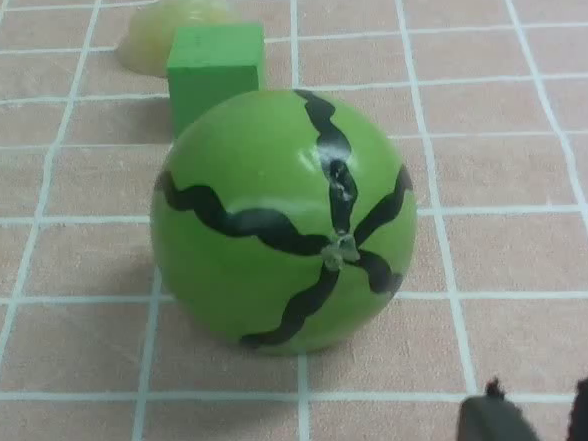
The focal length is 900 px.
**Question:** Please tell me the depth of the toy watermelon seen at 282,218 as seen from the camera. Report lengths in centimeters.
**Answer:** 23.5

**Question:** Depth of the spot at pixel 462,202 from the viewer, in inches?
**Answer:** 13.3

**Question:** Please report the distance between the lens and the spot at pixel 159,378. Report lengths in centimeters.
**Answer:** 28.0

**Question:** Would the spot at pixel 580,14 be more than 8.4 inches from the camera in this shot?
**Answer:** Yes

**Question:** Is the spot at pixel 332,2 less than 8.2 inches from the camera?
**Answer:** No

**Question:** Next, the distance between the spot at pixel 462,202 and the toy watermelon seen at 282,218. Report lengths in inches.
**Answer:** 4.7

